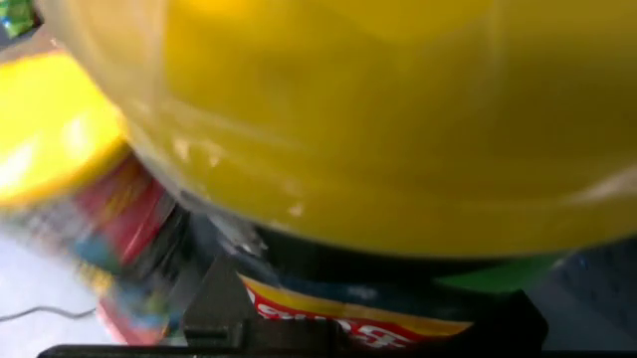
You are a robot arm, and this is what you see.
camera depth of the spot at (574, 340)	28.6 cm
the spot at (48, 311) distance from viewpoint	107.3 cm
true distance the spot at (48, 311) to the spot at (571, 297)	138.8 cm
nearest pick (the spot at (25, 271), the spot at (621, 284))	The spot at (621, 284)
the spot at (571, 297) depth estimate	30.8 cm
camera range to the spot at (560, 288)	31.3 cm
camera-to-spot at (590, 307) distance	30.4 cm
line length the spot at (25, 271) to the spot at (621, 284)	154.9 cm
